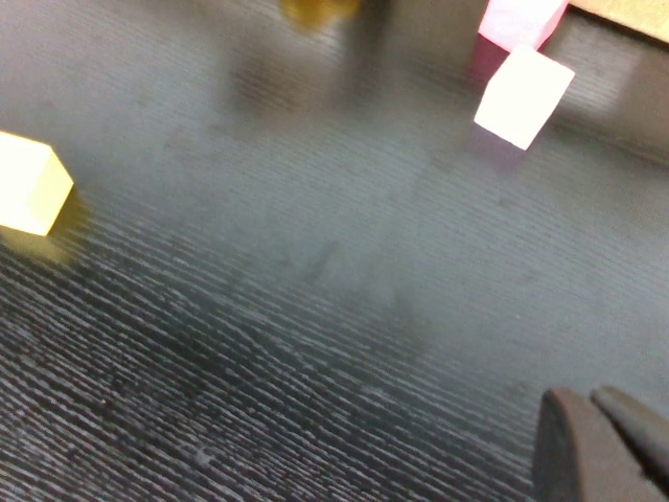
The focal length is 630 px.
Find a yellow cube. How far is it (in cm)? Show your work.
Position in the image: (30, 183)
Opposite edges: (37, 140), (37, 234)
Span in the image = 234 - 140 = 94 px
Physical span ≈ 4.9 cm
Depth = focal length * physical span / span in the image = 630 * 4.9 / 94 = 32.8 cm
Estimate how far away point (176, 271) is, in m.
0.34
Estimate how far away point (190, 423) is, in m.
0.31
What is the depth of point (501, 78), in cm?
36.7
